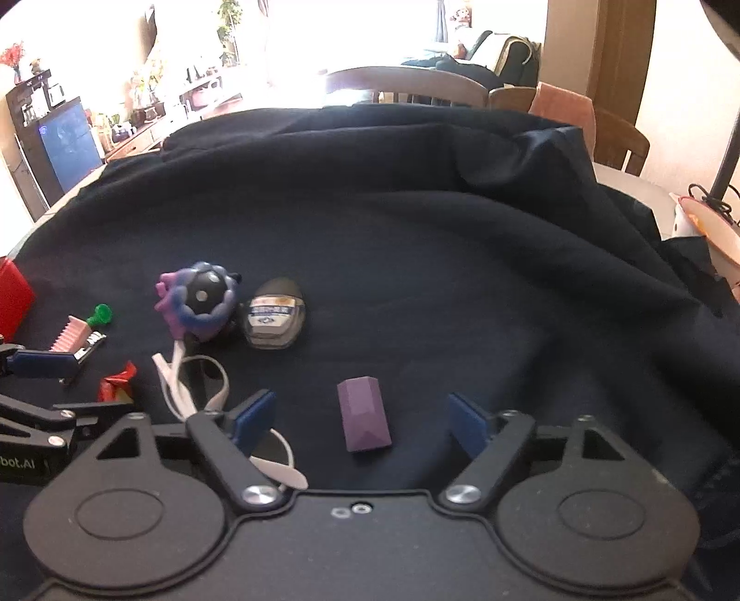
1. Which image half, right or left, should the arm drop a lid in so it is on the other side from the purple-and-blue spiky toy at pixel column 199, row 295?
right
2. Compared with the purple block at pixel column 360, row 403, which side edge of the frame is the purple-and-blue spiky toy at pixel column 199, row 295 closer to, left or right?
left
